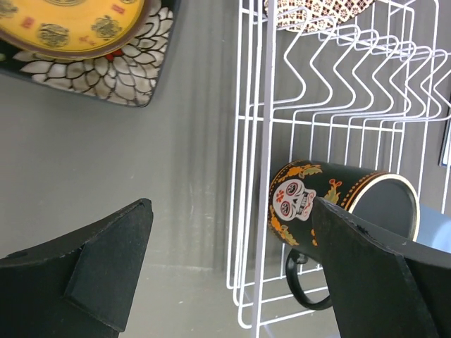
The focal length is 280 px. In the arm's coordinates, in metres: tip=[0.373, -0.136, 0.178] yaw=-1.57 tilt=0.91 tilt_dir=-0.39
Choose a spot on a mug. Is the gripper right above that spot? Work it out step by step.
Mug: at (331, 193)
Spot straight below the gripper: (168, 180)
Error right in the picture ≈ 0.114 m
Error up in the picture ≈ -0.006 m
Picture right, in the arm's axes = (cos(yaw), sin(yaw)) = (cos(-1.57), sin(-1.57)) = (0.001, -1.000)
Picture up, in the arm's axes = (-sin(yaw), cos(yaw)) = (1.000, 0.001)
Move = error right × picture right + error up × picture up = 0.114 × (0.001, -1.000) + (-0.006) × (1.000, 0.001) = (-0.006, -0.114) m
New position = tip + move = (0.373, -0.136) + (-0.006, -0.114) = (0.367, -0.250) m
Length of the move = √((-0.006)² + (-0.114)²) = 0.114 m
Lined up (within 0.02 m)? 0.114 ≥ 0.02, so no
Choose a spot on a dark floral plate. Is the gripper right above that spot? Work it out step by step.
Dark floral plate: at (137, 77)
Spot straight below the gripper: (168, 180)
Error right in the picture ≈ -0.032 m
Error up in the picture ≈ 0.099 m
Picture right, in the arm's axes = (cos(yaw), sin(yaw)) = (cos(-1.57), sin(-1.57)) = (0.001, -1.000)
Picture up, in the arm's axes = (-sin(yaw), cos(yaw)) = (1.000, 0.001)
Move = error right × picture right + error up × picture up = -0.032 × (0.001, -1.000) + 0.099 × (1.000, 0.001) = (0.099, 0.032) m
New position = tip + move = (0.373, -0.136) + (0.099, 0.032) = (0.472, -0.104) m
Length of the move = √(0.099² + 0.032²) = 0.104 m
Lined up (within 0.02 m)? 0.104 ≥ 0.02, so no
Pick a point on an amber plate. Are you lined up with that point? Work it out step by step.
Amber plate: at (70, 21)
Spot straight below the gripper: (168, 180)
Error right in the picture ≈ -0.085 m
Error up in the picture ≈ 0.142 m
Picture right, in the arm's axes = (cos(yaw), sin(yaw)) = (cos(-1.57), sin(-1.57)) = (0.001, -1.000)
Picture up, in the arm's axes = (-sin(yaw), cos(yaw)) = (1.000, 0.001)
Move = error right × picture right + error up × picture up = -0.085 × (0.001, -1.000) + 0.142 × (1.000, 0.001) = (0.142, 0.085) m
New position = tip + move = (0.373, -0.136) + (0.142, 0.085) = (0.515, -0.051) m
Length of the move = √(0.142² + 0.085²) = 0.165 m
Lined up (within 0.02 m)? 0.165 ≥ 0.02, so no
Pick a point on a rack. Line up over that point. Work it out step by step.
Rack: at (268, 141)
Spot straight below the gripper: (168, 180)
Error right in the picture ≈ 0.052 m
Error up in the picture ≈ 0.037 m
Picture right, in the arm's axes = (cos(yaw), sin(yaw)) = (cos(-1.57), sin(-1.57)) = (0.001, -1.000)
Picture up, in the arm's axes = (-sin(yaw), cos(yaw)) = (1.000, 0.001)
Move = error right × picture right + error up × picture up = 0.052 × (0.001, -1.000) + 0.037 × (1.000, 0.001) = (0.037, -0.052) m
New position = tip + move = (0.373, -0.136) + (0.037, -0.052) = (0.410, -0.188) m
Length of the move = √(0.037² + (-0.052)²) = 0.064 m
Lined up to begin with (within 0.02 m)? 0.064 ≥ 0.02, so no
